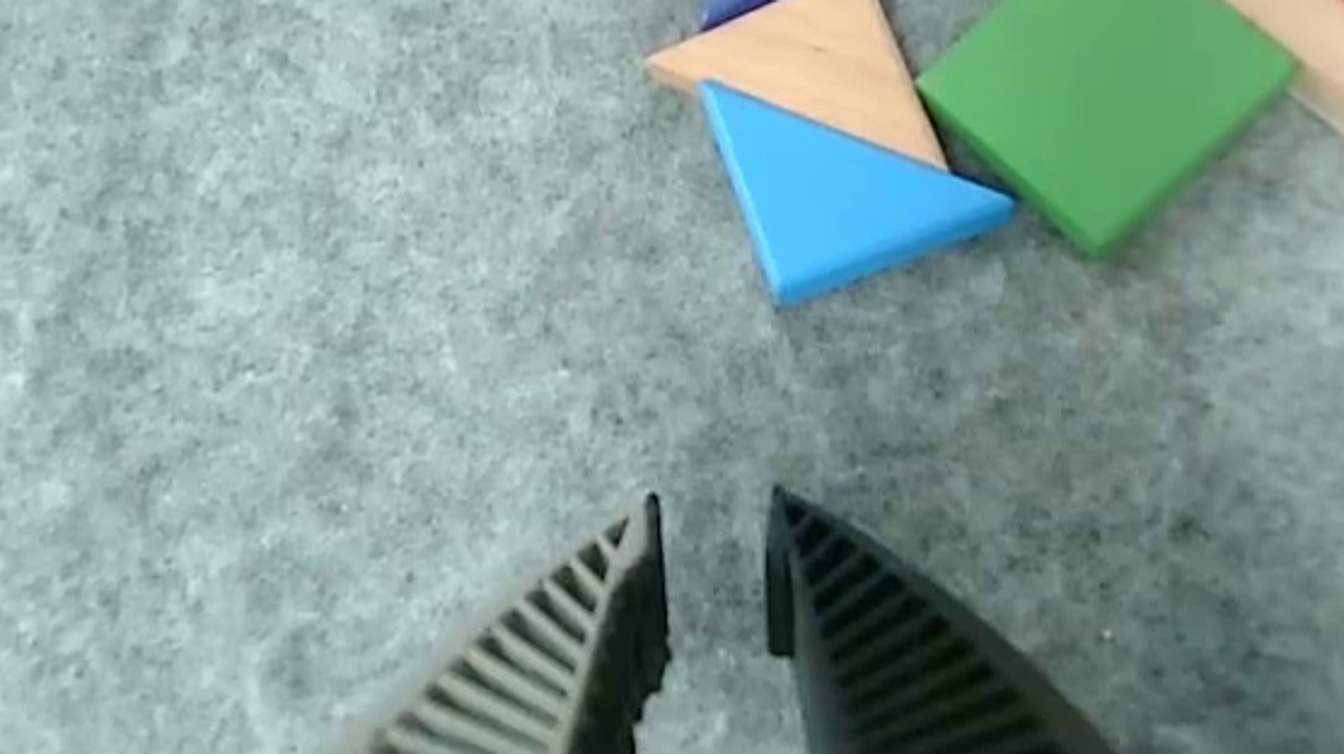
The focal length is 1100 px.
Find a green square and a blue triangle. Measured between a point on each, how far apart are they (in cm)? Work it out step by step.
Green square: at (1105, 76), depth: about 14.4 cm
Blue triangle: at (844, 209), depth: about 14.8 cm
Offset across the image: about 3.8 cm
Depth offset = 14.8 - 14.4 = 0.4 cm
Distance = sqrt(offset across the image^2 + depth offset^2) = sqrt(3.8^2 + 0.4^2) = 3.8 cm
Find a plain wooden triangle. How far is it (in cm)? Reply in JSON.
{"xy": [815, 51], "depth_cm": 15.5}
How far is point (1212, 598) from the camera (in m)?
0.138
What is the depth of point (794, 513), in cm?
12.5
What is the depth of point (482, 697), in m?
0.095
